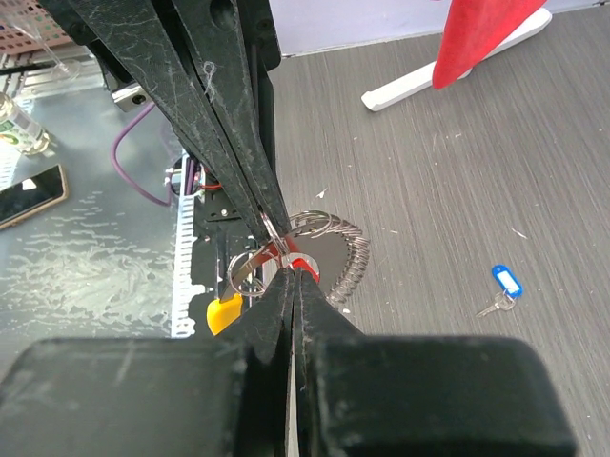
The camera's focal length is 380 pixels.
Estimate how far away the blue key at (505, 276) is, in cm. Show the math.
Physical span ≈ 4.8 cm
Opposite edges: (497, 264), (518, 296)
Span in the image = √((518 - 497)² + (296 - 264)²) = 38 px
Distance = focal length · physical span / span in the image = 380 · 4.8 / 38 = 48.0 cm
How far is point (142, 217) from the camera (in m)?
0.624
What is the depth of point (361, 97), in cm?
64.2
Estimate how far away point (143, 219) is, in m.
0.622
